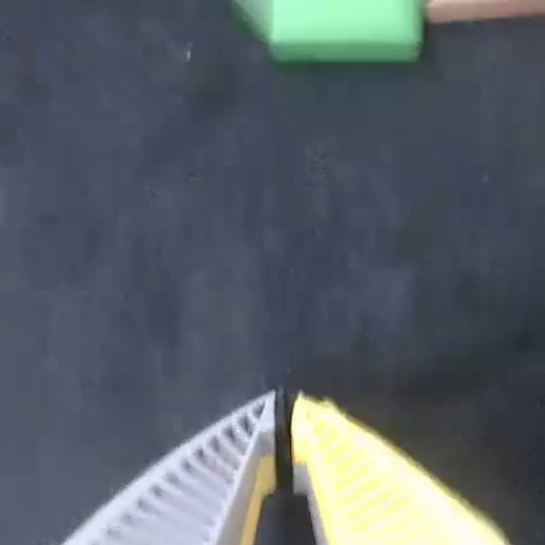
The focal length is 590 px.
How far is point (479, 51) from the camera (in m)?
0.137
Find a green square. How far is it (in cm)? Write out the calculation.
Location: (334, 27)
Edges: (255, 31), (423, 31)
Span in the image = 423 − 255 = 168 px
True span ≈ 3.9 cm
Distance from the camera = focal length × true span / span in the image = 590 × 3.9 / 168 = 13.7 cm
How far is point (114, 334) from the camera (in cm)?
13.1
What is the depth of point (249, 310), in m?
0.130
